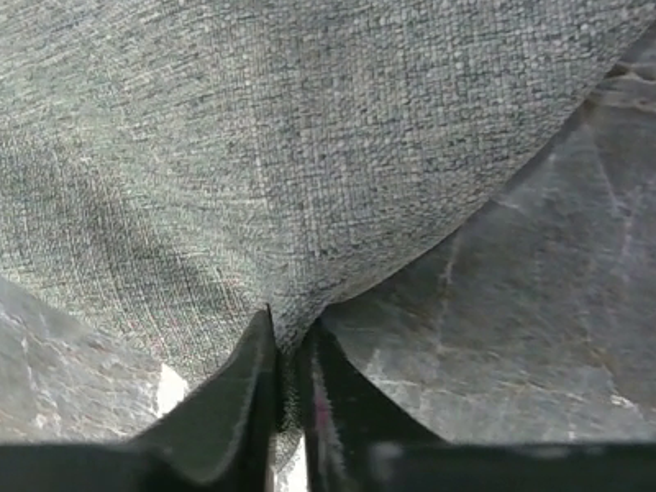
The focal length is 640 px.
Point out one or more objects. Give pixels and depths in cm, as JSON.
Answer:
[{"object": "cloth", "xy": [269, 71], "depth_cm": 12.3}]

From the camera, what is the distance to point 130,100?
0.14 meters

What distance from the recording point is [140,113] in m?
0.14

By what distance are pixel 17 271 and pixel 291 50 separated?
10.5cm

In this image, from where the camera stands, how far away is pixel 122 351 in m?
0.20

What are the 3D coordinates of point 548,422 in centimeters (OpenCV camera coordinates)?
(4.5, 3.6, 13.3)

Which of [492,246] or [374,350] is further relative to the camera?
[374,350]

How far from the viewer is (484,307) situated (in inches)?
5.10

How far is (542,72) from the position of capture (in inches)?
4.12

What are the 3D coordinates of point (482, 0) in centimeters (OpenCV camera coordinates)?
(2.5, -3.9, 10.3)

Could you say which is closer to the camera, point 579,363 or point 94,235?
point 579,363

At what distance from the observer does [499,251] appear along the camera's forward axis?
12.3 cm

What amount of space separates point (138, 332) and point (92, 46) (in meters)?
0.07

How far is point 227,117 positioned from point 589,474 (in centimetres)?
10.9

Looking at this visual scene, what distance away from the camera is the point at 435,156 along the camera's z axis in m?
0.12

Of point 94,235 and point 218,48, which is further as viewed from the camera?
point 94,235

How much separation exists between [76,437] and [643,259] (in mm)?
202

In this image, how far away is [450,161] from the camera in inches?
4.58
